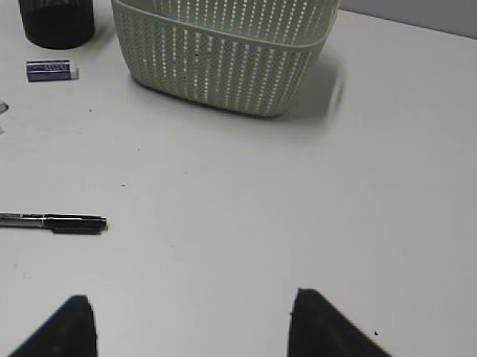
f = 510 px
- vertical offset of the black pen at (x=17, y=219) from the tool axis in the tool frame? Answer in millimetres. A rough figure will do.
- 90 millimetres down.
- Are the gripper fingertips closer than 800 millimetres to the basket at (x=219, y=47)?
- Yes.
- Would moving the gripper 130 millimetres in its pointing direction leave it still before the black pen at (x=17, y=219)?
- Yes.
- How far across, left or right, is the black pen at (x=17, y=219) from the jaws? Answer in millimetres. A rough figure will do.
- 137 millimetres left.
